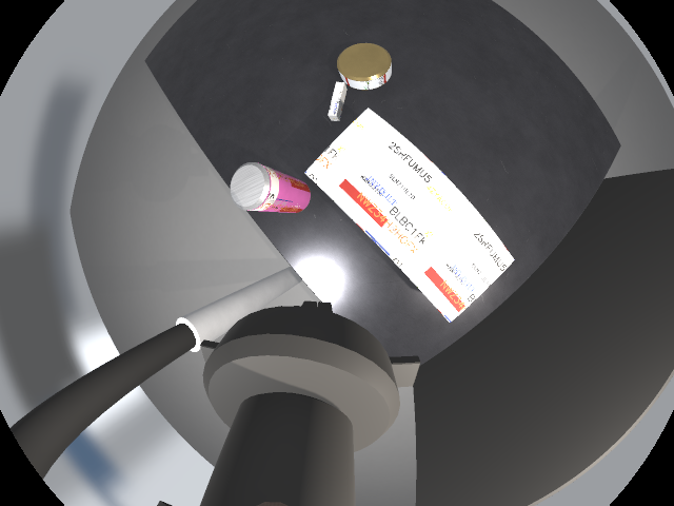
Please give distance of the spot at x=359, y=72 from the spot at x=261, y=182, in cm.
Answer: 23.1
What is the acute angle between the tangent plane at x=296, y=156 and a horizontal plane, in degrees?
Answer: 0
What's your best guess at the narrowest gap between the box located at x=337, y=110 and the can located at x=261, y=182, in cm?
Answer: 10.8
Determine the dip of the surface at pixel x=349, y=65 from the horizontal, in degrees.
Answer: 0
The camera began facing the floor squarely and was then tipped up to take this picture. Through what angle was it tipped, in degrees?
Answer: 15
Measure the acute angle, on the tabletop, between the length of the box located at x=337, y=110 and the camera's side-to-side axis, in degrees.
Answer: 78
